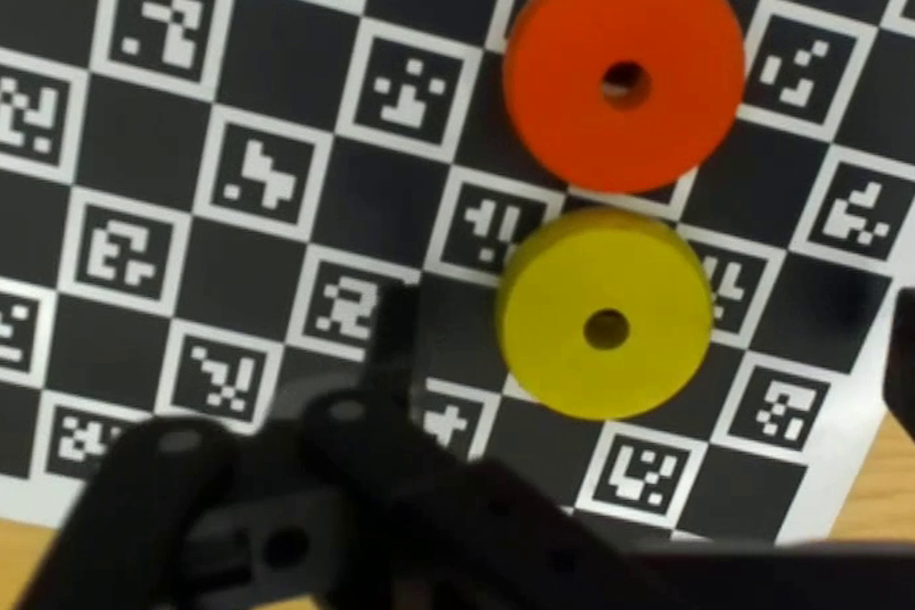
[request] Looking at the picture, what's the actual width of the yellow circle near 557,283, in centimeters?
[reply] 3.6
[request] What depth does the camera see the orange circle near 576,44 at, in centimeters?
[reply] 14.6
